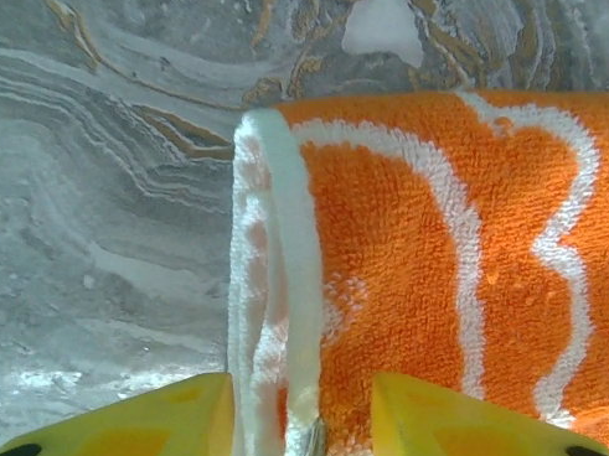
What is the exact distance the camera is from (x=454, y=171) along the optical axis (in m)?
0.096

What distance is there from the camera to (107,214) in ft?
0.341

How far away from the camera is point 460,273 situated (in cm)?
10.2

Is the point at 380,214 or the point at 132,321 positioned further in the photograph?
the point at 132,321

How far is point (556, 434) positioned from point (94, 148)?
0.096m

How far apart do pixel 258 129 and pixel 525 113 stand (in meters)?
0.059

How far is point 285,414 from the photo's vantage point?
0.089 m

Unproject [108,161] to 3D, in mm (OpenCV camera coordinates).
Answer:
(-42, -14, 102)

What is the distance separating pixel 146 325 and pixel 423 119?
76 mm

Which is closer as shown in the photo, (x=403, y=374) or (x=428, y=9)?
(x=403, y=374)

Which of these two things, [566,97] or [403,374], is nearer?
[403,374]

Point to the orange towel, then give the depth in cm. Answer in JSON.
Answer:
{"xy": [488, 265], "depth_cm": 10.5}

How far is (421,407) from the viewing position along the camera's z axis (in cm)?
7.6

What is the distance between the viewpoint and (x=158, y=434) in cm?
7.0

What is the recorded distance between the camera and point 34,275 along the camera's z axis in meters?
0.102

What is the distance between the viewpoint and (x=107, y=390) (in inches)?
4.41

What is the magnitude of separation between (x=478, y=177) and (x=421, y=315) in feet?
0.098

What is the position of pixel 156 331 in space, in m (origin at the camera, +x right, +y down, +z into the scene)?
(-0.034, 0.024, 0.113)
